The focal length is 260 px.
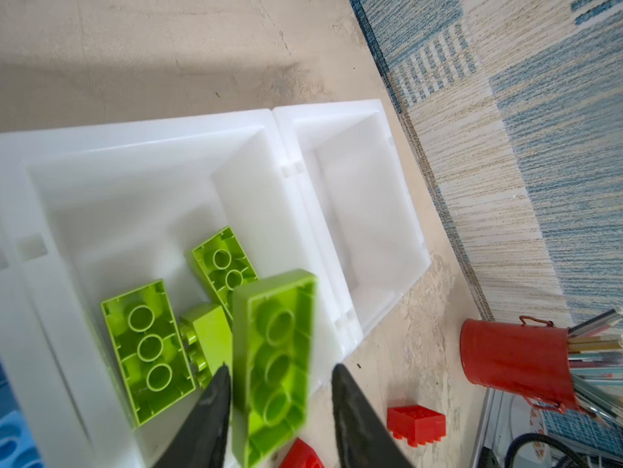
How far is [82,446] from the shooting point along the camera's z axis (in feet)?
0.252

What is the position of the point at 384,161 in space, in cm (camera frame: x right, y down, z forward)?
(6.0, -5.8, 23.1)

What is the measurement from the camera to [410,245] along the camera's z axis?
241 millimetres

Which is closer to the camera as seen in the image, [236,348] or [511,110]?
[236,348]

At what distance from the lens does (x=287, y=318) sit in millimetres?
92

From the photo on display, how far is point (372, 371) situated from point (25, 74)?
35.8 centimetres

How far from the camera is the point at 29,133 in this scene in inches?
2.94

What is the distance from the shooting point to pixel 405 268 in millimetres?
252

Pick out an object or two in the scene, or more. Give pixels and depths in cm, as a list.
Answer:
- lime brick (273,323): 9.0 cm

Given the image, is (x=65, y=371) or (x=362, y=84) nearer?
(x=65, y=371)

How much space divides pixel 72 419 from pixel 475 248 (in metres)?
0.575

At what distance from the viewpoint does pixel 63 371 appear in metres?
0.076

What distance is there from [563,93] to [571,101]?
13mm

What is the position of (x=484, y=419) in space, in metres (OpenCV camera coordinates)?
(0.269, 0.271, 0.457)

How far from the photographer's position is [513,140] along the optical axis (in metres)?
0.403

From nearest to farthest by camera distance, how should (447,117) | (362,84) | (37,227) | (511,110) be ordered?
(37,227)
(362,84)
(511,110)
(447,117)

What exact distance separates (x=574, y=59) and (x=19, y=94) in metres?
0.521

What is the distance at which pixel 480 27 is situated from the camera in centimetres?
36.1
